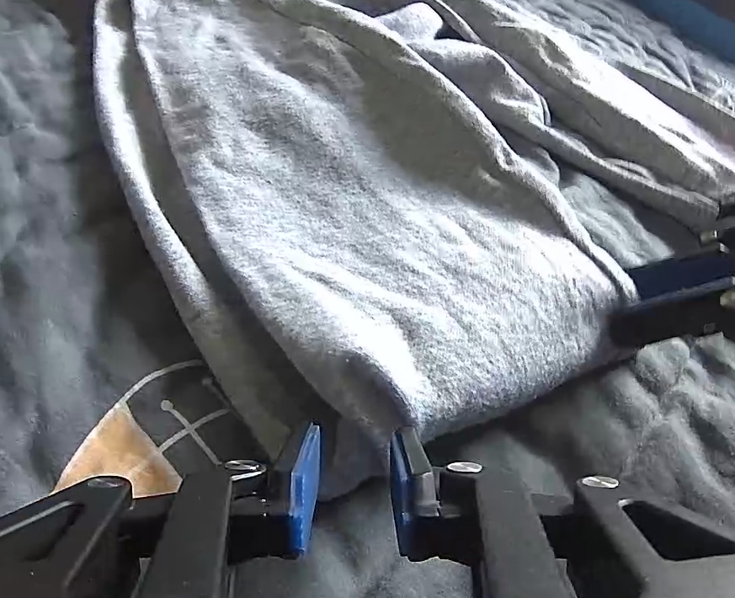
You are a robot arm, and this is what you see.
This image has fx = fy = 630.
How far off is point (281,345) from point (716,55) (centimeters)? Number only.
71.4

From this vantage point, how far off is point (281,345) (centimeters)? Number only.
18.5

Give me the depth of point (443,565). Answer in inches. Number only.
6.7

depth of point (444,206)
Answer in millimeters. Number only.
247

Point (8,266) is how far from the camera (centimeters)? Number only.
21.0

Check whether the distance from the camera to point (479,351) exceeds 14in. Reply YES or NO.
NO

